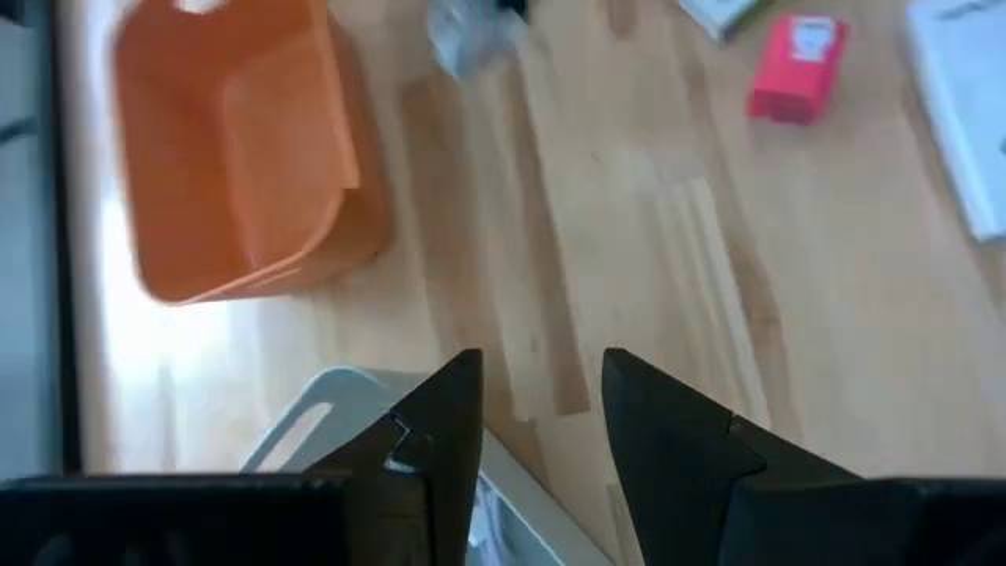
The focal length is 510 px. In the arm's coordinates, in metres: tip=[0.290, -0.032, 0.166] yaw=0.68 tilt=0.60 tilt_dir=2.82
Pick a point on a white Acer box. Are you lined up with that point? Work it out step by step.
White Acer box: at (954, 25)
Going straight down, the gripper lands at: (639, 368)
Gap right in the image ~ 0.148 m
Gap up in the image ~ 0.156 m
Image right, in the arm's axes = (cos(yaw), sin(yaw)) = (cos(0.68), sin(0.68)) = (0.778, 0.629)
Image up, in the arm's axes = (-sin(yaw), cos(yaw)) = (-0.629, 0.778)
Move = gap right * image right + gap up * image up = 0.148 * (0.778, 0.629) + 0.156 * (-0.629, 0.778) = (0.017, 0.214) m
New position = tip + move = (0.290, -0.032) + (0.017, 0.214) = (0.307, 0.182) m
Length of the move = sqrt(0.017**2 + 0.214**2) = 0.215 m
Lined up (within 0.02 m)? 0.215 >= 0.02, so no
